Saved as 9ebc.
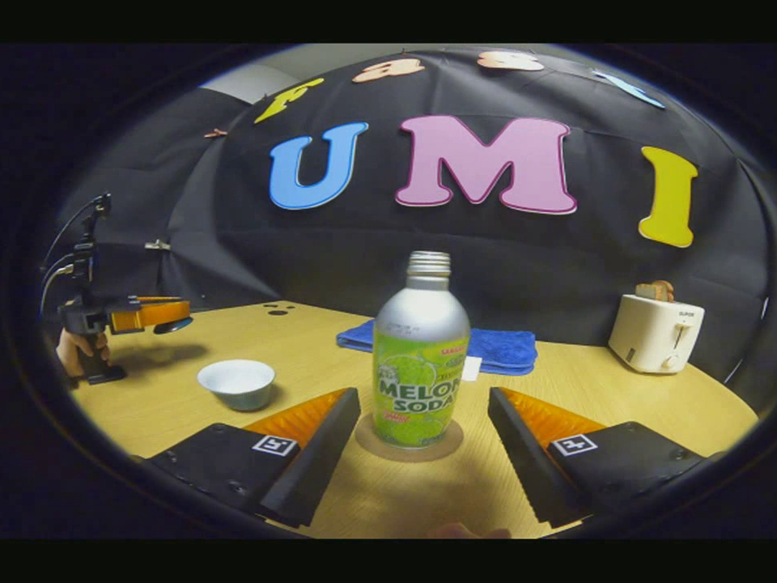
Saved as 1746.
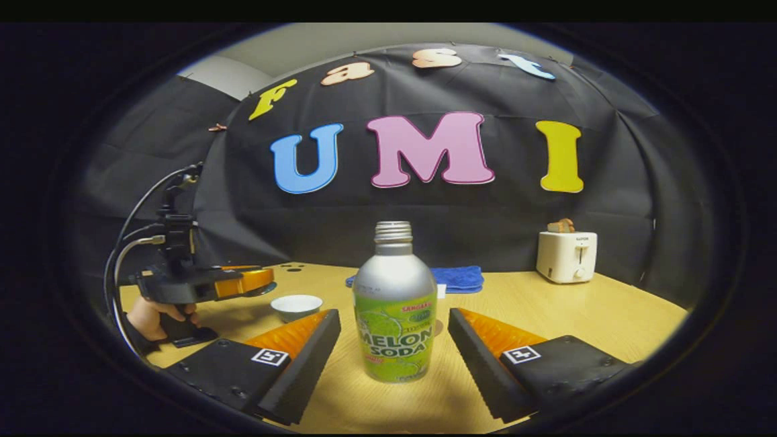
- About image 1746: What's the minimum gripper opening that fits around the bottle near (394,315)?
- 5.7 cm
